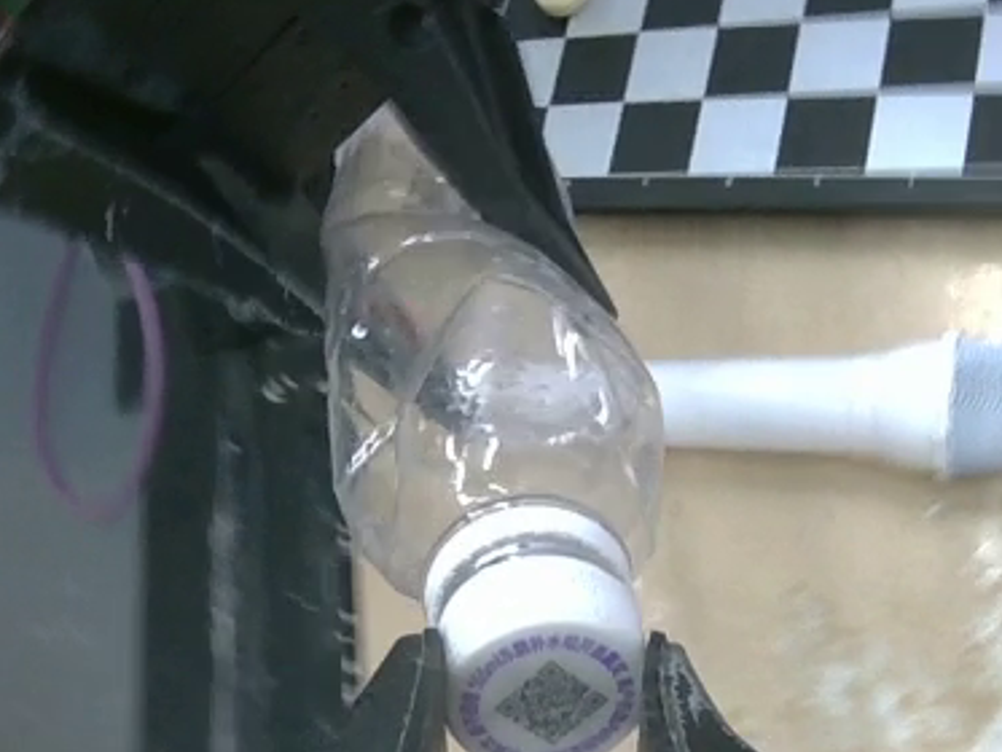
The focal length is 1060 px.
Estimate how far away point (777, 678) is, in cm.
38.2
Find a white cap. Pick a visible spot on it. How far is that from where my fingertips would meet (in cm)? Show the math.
Where the fingertips would meet: pixel (546, 664), depth ≈ 14.9 cm
White cap: pixel (530, 594), depth ≈ 13.8 cm
Forward = object depth - fingertip depth = 13.8 - 14.9 = -1.1 cm
Right of the fingertips ≈ -0.2 cm
Down from the fingertips ≈ -1.0 cm
Total distance = sqrt(forward^2 + right^2 + down^2) = sqrt((-1.1)^2 + (-0.2)^2 + (-1.0)^2) = 1.5 cm
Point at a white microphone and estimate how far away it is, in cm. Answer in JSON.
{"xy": [949, 406], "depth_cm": 34.0}
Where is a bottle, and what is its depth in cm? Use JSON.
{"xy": [495, 406], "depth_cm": 16.7}
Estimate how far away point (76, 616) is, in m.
0.498
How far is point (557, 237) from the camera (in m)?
0.226
